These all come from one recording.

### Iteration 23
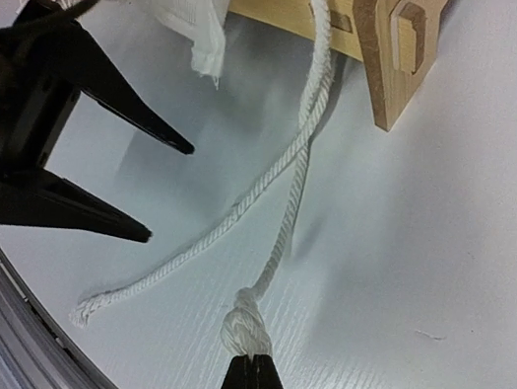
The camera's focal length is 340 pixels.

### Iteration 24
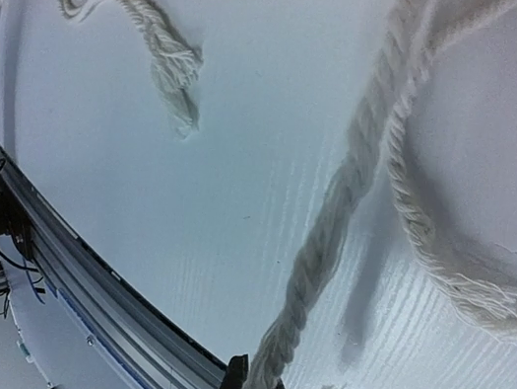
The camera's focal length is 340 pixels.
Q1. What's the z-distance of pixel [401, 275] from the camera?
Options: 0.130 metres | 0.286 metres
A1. 0.130 metres

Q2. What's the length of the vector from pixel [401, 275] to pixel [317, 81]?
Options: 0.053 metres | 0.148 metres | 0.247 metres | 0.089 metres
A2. 0.089 metres

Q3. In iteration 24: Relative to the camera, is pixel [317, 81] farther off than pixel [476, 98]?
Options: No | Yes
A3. Yes

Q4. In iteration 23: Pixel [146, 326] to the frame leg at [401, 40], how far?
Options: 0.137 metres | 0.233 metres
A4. 0.233 metres

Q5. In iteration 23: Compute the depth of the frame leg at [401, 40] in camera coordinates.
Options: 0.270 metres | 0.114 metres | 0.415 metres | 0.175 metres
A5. 0.114 metres

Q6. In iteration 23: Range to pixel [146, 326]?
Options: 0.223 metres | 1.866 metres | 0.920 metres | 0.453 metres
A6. 0.223 metres

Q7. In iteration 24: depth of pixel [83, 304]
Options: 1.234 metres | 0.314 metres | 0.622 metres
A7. 0.314 metres

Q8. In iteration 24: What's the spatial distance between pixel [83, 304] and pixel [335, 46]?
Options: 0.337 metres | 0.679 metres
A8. 0.337 metres

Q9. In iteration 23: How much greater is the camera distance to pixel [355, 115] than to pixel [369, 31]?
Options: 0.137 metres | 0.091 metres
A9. 0.091 metres

